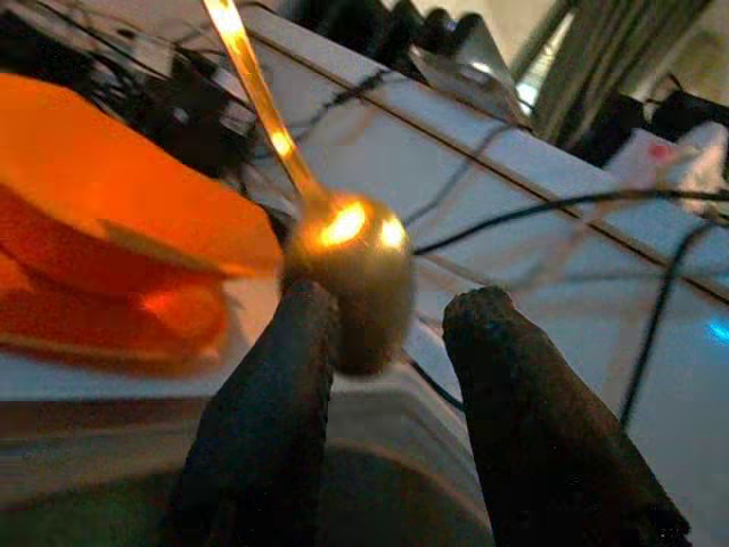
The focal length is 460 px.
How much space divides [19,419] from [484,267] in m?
0.348

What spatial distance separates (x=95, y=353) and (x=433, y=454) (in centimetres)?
22.2

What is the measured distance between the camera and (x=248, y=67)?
128 mm

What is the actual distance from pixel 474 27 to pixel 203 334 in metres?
0.482

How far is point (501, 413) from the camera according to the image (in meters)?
0.074

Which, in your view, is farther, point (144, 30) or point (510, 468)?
point (144, 30)

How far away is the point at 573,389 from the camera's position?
0.224ft

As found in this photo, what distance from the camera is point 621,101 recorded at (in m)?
0.420

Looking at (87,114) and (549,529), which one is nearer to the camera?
(549,529)

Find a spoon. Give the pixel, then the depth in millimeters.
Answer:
[341, 256], 118 millimeters

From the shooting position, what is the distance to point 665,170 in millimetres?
333

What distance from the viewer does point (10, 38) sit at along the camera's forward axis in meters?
0.382

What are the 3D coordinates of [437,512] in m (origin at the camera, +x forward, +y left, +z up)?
(0.278, -0.045, -0.151)

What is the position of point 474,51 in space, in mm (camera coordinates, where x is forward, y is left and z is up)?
(543, -133, 263)

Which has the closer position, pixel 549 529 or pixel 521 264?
pixel 549 529

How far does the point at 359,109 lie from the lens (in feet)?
1.783

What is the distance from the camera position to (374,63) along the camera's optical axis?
509 mm

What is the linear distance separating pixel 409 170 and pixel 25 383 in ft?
1.277
